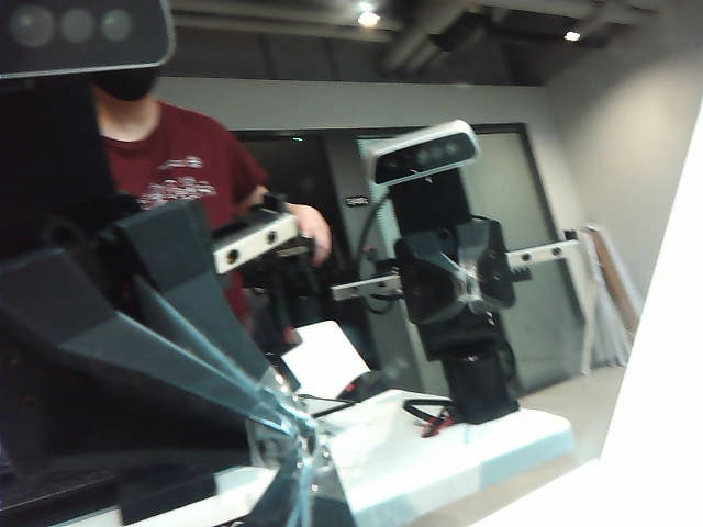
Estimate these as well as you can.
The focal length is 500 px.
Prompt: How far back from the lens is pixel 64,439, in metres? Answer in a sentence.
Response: Pixel 64,439 lies at roughly 0.117 m from the camera.

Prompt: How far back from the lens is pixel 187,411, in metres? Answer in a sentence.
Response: Pixel 187,411 lies at roughly 0.122 m from the camera.

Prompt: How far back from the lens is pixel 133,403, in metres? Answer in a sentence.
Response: Pixel 133,403 lies at roughly 0.121 m from the camera.

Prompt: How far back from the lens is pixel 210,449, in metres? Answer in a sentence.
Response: Pixel 210,449 lies at roughly 0.122 m from the camera.

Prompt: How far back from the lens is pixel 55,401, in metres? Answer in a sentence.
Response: Pixel 55,401 lies at roughly 0.117 m from the camera.

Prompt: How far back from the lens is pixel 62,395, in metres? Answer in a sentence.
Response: Pixel 62,395 lies at roughly 0.117 m from the camera.

